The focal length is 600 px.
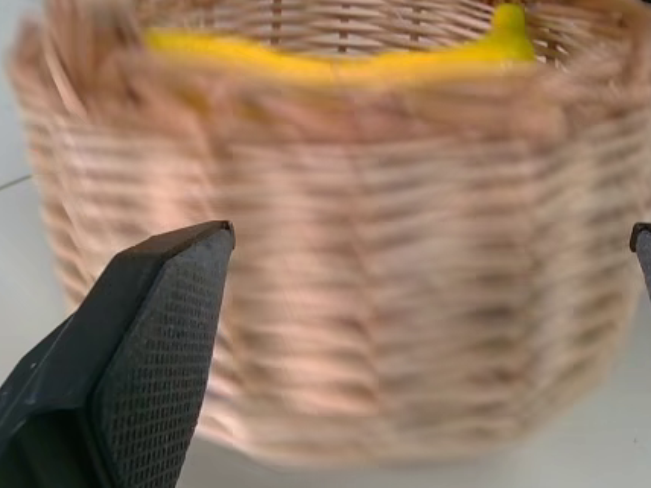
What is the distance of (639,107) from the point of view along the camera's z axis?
130 mm

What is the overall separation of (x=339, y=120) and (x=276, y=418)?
81 millimetres

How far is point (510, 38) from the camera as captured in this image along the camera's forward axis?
223mm

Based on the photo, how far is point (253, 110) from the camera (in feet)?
0.378

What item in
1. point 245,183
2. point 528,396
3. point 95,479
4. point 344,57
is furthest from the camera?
point 344,57

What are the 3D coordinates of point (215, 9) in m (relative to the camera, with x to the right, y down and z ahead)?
(-0.048, -0.102, 0.258)

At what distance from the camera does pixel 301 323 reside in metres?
0.139

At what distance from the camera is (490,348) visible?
0.147 metres

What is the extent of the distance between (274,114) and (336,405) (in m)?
0.076

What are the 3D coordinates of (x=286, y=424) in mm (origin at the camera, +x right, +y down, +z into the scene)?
(-9, 46, 157)

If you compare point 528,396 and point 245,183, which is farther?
point 528,396

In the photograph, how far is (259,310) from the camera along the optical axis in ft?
0.455

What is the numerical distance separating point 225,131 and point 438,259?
0.053 metres

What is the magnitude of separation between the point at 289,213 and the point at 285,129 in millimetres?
18

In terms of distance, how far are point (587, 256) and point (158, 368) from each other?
0.357ft

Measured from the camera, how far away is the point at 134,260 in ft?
0.267

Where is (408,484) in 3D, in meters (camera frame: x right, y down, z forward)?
(0.023, 0.066, 0.170)

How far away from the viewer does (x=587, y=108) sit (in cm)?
12.2

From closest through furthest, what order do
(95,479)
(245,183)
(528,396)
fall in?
(95,479) < (245,183) < (528,396)

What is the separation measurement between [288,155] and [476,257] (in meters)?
0.048

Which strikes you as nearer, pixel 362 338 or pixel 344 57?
pixel 362 338

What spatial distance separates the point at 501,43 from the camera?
0.222 meters
